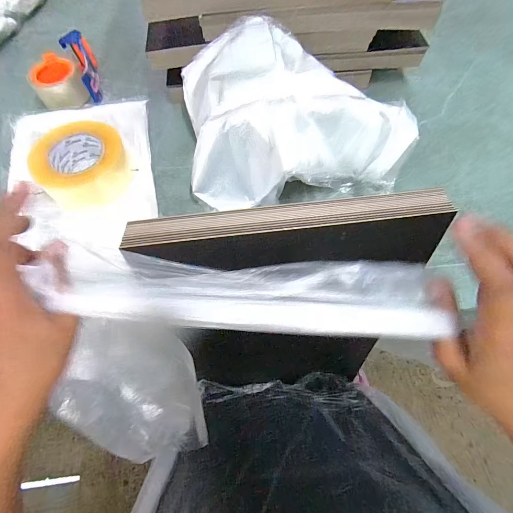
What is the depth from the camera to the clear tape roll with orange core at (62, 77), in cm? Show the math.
Edges: (29, 80), (82, 80)
Actual span across the view ~ 9.7 cm
Span in pixels = 82 - 29 = 53 px
Focal length ~ 290 px
Depth = focal length * actual span / span in pixels = 290 * 9.7 / 53 = 53.1 cm
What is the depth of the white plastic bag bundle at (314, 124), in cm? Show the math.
Edges: (189, 119), (416, 119)
Actual span across the view ~ 34.4 cm
Span in pixels = 416 - 189 = 227 px
Depth = focal length * actual span / span in pixels = 290 * 34.4 / 227 = 43.9 cm
